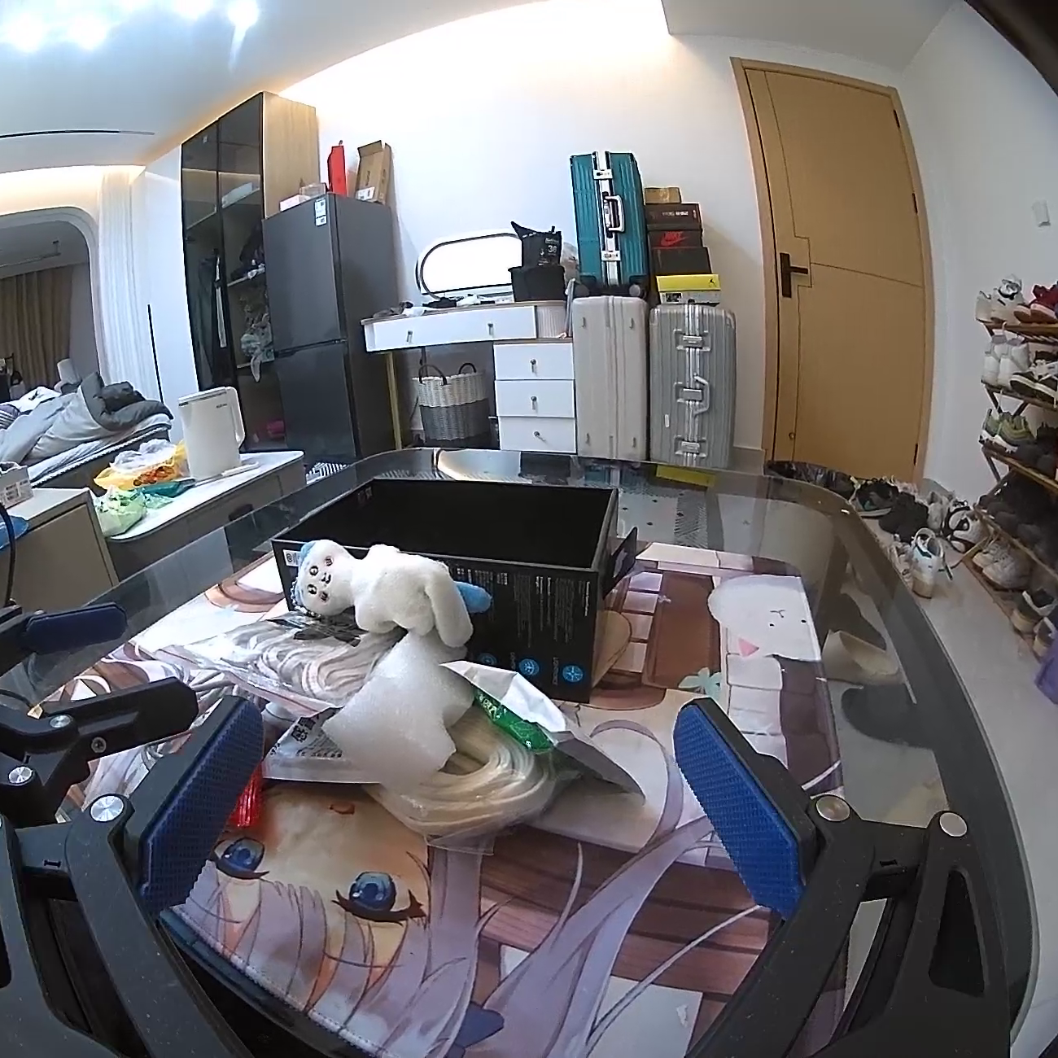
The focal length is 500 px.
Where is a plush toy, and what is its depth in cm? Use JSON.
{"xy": [394, 589], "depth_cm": 20.2}
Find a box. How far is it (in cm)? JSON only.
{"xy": [538, 545], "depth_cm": 33.4}
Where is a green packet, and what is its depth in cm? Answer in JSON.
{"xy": [525, 732], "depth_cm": 17.2}
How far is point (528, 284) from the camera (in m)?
1.844
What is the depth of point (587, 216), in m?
1.582
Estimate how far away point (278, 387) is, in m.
2.571
